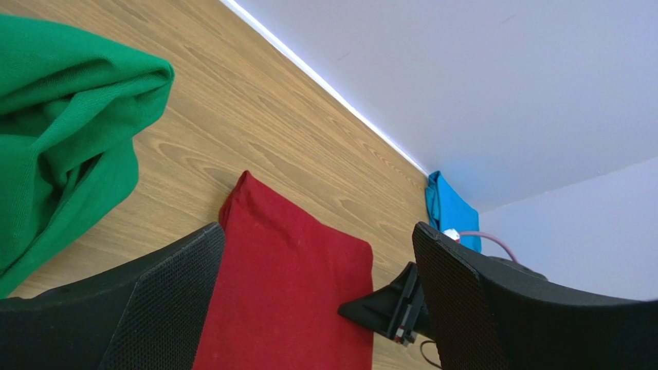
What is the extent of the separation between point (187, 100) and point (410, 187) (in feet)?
1.766

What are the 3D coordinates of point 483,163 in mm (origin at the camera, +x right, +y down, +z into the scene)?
(392, -68, 853)

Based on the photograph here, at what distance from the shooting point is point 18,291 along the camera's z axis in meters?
0.253

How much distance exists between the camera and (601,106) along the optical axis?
699 mm

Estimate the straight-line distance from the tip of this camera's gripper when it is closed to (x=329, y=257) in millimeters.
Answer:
369

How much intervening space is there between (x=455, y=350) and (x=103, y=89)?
19.1cm

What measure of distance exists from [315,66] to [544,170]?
0.647 meters

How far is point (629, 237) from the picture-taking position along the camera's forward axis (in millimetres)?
755

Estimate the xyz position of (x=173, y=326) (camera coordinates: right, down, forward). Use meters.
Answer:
(-0.049, 0.042, 0.103)

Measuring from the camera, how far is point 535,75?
0.656 meters

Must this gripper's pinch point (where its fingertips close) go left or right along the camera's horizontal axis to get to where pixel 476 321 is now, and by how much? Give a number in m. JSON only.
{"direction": "right", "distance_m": 0.043}

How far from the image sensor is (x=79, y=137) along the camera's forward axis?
18.2cm

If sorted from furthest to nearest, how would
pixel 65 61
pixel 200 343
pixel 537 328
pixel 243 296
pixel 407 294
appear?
pixel 407 294, pixel 243 296, pixel 200 343, pixel 65 61, pixel 537 328

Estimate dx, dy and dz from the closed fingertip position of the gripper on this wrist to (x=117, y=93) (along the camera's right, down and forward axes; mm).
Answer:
(-102, -67, 18)

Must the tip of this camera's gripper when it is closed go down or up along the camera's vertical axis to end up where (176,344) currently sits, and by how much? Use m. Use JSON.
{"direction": "down", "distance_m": 0.030}

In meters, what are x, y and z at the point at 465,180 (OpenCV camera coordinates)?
(0.368, -0.024, 0.910)

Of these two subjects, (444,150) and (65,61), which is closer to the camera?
(65,61)

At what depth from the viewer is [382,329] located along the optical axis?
424 mm

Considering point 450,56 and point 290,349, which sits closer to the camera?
point 290,349

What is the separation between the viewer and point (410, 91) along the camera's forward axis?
2.309 ft

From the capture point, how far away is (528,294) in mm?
69

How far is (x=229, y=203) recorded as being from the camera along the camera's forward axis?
41.4cm

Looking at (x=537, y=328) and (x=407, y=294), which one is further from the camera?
(x=407, y=294)

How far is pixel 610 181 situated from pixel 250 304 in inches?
36.34

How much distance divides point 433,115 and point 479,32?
19.3 centimetres

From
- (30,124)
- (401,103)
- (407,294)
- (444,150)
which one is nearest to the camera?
(30,124)

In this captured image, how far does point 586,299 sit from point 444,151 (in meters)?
0.812
